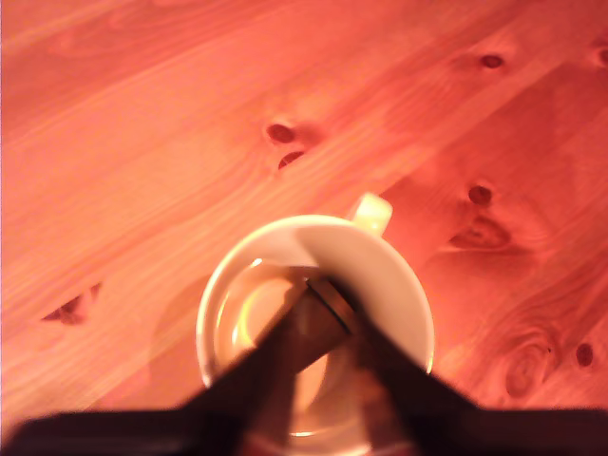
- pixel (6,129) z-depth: 8.9 in.
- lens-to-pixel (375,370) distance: 3.7 in.
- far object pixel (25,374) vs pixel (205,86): Pixel (205,86).
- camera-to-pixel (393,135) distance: 10.7 in.
